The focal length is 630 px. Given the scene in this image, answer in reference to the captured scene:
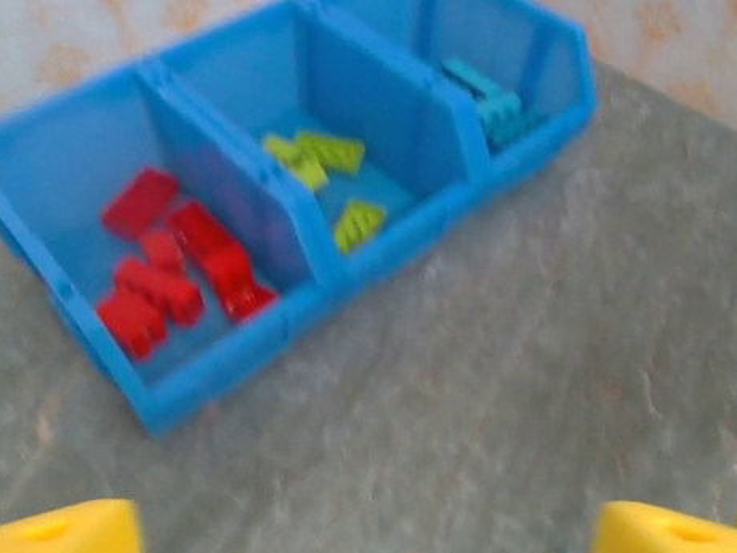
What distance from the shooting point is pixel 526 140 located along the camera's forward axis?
0.532 m

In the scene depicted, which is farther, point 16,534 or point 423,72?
point 423,72

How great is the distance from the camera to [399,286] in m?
0.504

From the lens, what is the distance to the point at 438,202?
0.484 metres

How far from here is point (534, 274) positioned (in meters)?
0.515

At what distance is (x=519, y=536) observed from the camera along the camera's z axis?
38.8cm

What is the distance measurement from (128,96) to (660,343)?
1.484 ft

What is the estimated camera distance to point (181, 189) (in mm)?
544

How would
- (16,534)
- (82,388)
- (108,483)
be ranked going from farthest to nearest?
(82,388)
(108,483)
(16,534)

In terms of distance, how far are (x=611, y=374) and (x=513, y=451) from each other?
0.100 meters

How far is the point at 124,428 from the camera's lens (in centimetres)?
42.2

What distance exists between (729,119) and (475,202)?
1.222 ft

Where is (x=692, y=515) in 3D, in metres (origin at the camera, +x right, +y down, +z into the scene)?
(0.208, 0.153, 0.400)

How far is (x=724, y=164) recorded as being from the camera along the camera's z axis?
0.606 metres

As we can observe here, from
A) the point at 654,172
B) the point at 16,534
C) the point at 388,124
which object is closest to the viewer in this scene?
the point at 16,534

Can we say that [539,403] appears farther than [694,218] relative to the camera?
No

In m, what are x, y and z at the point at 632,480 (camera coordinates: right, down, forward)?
(0.174, 0.134, 0.413)

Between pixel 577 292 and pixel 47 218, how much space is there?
432 millimetres

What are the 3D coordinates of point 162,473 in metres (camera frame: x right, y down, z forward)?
(-0.134, 0.129, 0.404)

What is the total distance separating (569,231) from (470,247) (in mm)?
90

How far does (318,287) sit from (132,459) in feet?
0.549

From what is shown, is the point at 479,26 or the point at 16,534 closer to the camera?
the point at 16,534

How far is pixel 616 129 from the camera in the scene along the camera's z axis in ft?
2.072
